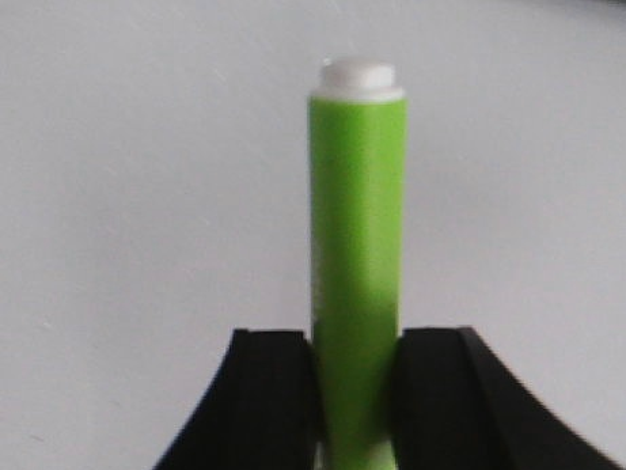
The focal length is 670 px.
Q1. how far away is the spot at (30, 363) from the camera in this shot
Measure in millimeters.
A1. 232 millimeters

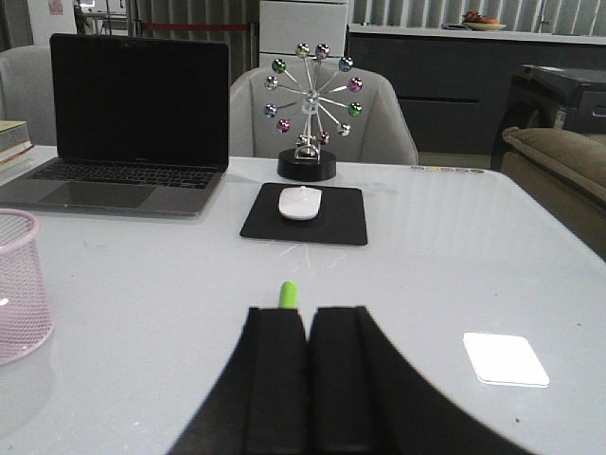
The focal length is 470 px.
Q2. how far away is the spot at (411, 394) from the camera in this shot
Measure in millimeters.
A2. 81 millimeters

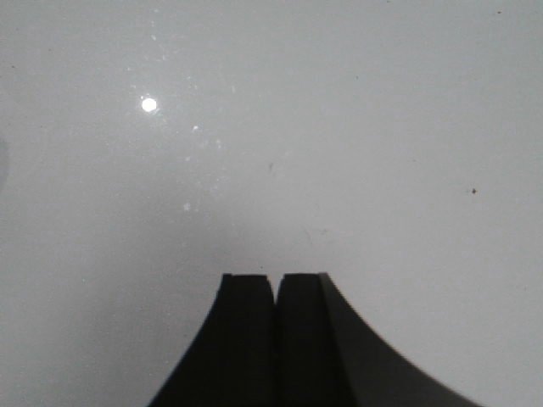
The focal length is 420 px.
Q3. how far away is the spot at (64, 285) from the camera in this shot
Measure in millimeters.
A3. 276 millimeters

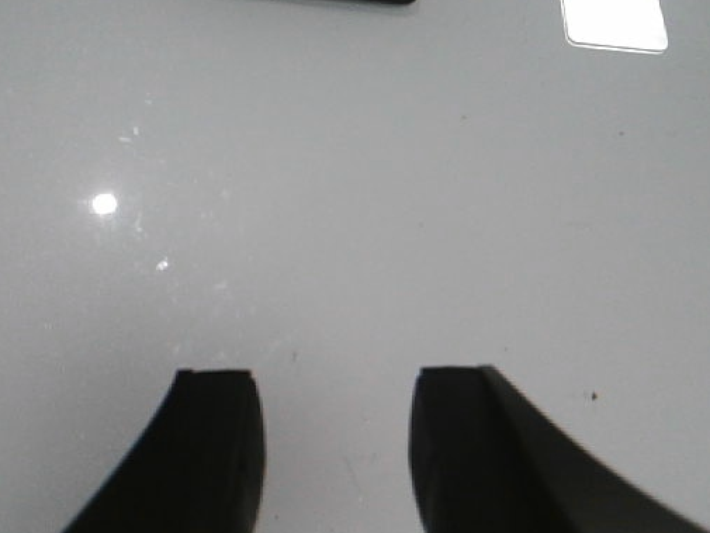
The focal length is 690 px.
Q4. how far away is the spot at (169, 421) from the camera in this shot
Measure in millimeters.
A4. 97 millimeters

